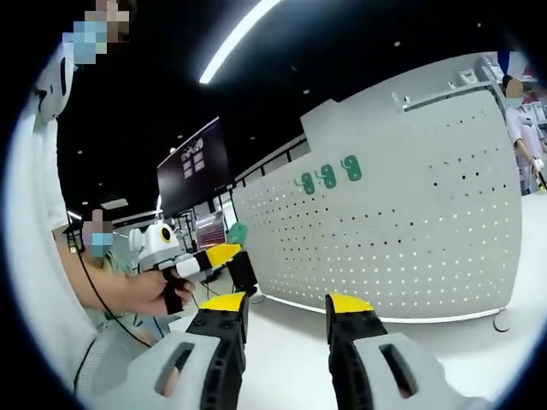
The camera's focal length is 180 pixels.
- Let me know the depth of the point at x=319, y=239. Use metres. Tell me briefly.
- In this image, the depth of the point at x=319, y=239 is roughly 0.370 meters.
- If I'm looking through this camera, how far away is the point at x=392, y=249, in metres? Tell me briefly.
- In camera coordinates, the point at x=392, y=249 has a depth of 0.260 meters.
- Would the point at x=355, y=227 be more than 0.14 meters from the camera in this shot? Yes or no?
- yes
